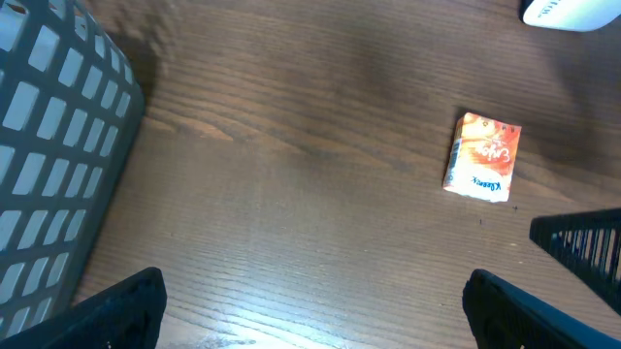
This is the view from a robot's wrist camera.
Q: I need the width of the orange packet at <479, 171>. Report lengths in inches.
A: 2.2
Q: What's the depth of the orange packet at <479, 171> in this frame (inches)?
A: 11.5
